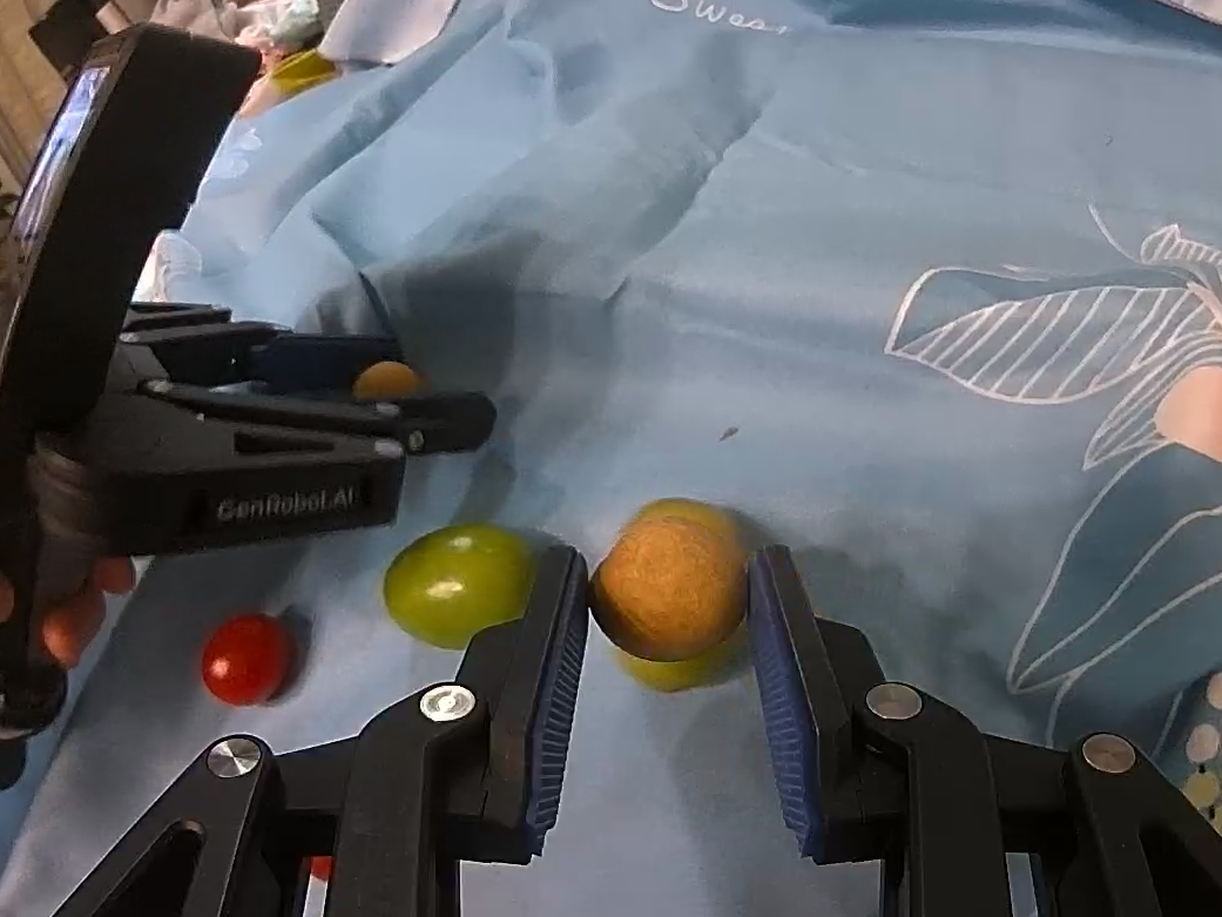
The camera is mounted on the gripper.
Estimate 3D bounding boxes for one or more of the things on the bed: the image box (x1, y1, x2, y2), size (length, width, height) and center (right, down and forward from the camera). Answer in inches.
- red cherry tomato: [202, 614, 293, 707]; [1.1, 0.8, 0.8]; [-4.2, 2.5, 7.5] in

